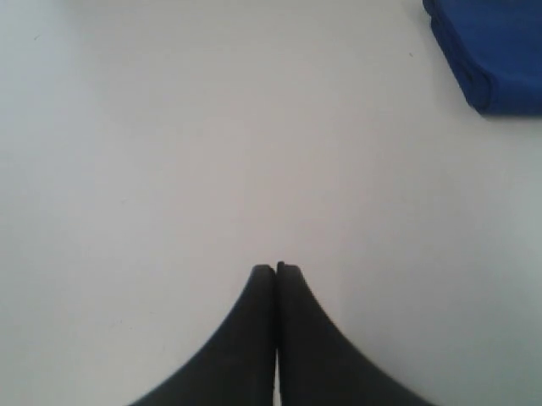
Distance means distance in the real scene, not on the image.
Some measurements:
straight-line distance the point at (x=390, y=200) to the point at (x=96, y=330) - 19 centimetres
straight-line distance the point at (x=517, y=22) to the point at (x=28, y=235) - 43 centimetres
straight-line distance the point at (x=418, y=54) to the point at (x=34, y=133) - 32 centimetres
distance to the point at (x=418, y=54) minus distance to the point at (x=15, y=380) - 17 centimetres
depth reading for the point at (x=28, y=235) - 26 centimetres
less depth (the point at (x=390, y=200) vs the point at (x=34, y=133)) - the point at (x=390, y=200)
